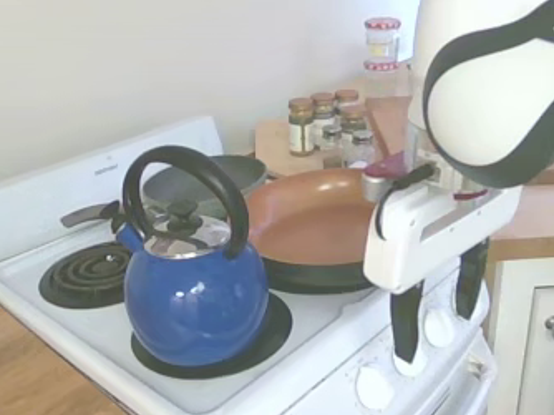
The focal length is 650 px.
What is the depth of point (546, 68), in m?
0.362
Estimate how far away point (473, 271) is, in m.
0.630
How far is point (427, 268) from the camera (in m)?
0.551
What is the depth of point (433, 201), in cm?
52.8
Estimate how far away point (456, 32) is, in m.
0.487
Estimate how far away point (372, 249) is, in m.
0.531
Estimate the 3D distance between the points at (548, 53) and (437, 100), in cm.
7.2
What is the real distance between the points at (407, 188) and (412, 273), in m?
0.072
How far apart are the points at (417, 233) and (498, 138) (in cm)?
15.6
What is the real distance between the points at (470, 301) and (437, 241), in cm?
13.1
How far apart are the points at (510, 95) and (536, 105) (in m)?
0.015
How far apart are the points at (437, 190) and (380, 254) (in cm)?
7.1
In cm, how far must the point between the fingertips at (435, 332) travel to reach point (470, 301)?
4.7
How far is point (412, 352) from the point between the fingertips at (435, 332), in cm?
4.9
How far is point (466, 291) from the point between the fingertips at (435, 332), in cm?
5.2
